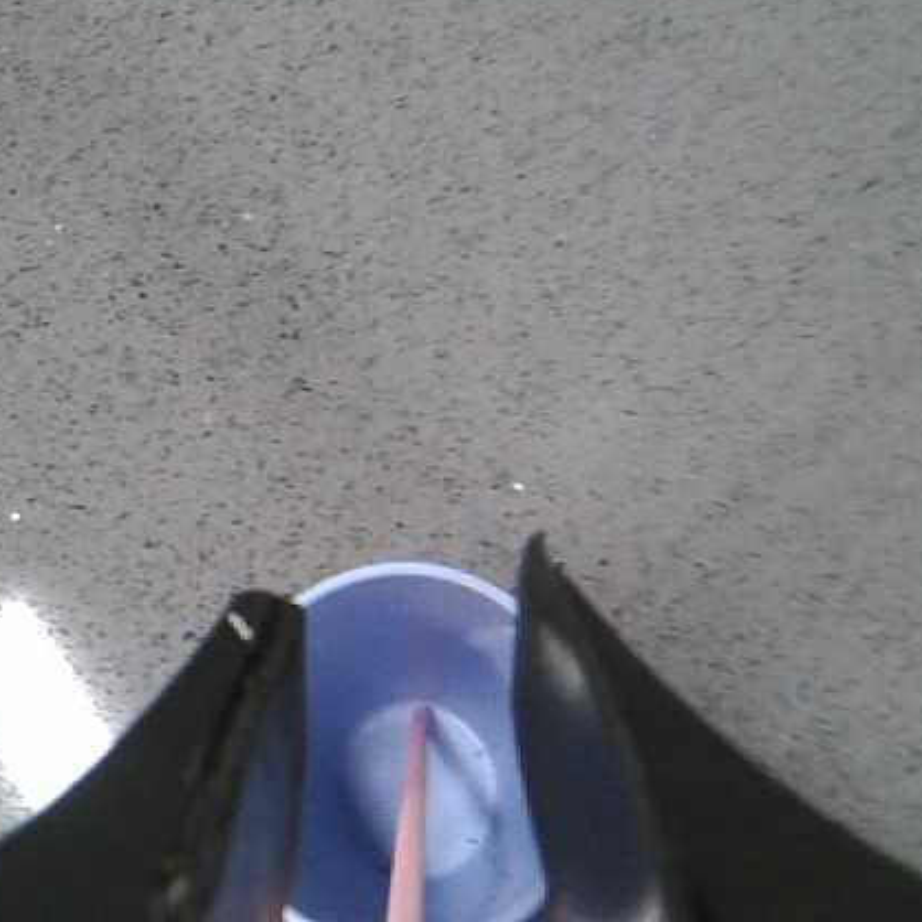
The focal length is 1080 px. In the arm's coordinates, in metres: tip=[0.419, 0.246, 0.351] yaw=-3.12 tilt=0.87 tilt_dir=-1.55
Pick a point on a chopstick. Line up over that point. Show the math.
Chopstick: pixel (411, 815)
Where the gripper would land: (408, 836)
Error right in the picture: about 0.001 m
Error up in the picture: about 0.007 m
Picture right, in the arm's axes = (cos(yaw), sin(yaw)) = (cos(-3.12), sin(-3.12)) = (-1.000, -0.022)
Picture up, in the arm's axes = (-sin(yaw), cos(yaw)) = (0.022, -1.000)
Move = error right * picture right + error up * picture up = 0.001 * (-1.000, -0.022) + 0.007 * (0.022, -1.000) = (-0.001, -0.007) m
Goal = tip + move = (0.419, 0.246) + (-0.001, -0.007) = (0.418, 0.239) m
Distance to move = sqrt((-0.001)^2 + (-0.007)^2) = 0.007 m
Lined up before moving (within 0.02 m)? 0.007 < 0.02, so yes
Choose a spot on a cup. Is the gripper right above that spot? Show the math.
Cup: pixel (349, 711)
Where the gripper would land: (408, 836)
Error right in the picture: about -0.015 m
Error up in the picture: about 0.035 m
Picture right, in the arm's axes = (cos(yaw), sin(yaw)) = (cos(-3.12), sin(-3.12)) = (-1.000, -0.022)
Picture up, in the arm's axes = (-sin(yaw), cos(yaw)) = (0.022, -1.000)
Move = error right * picture right + error up * picture up = -0.015 * (-1.000, -0.022) + 0.035 * (0.022, -1.000) = (0.016, -0.035) m
Goal = tip + move = (0.419, 0.246) + (0.016, -0.035) = (0.435, 0.211) m
Distance to move = sqrt(0.016^2 + (-0.035)^2) = 0.038 m
Lined up (within 0.02 m)? 0.038 >= 0.02, so no
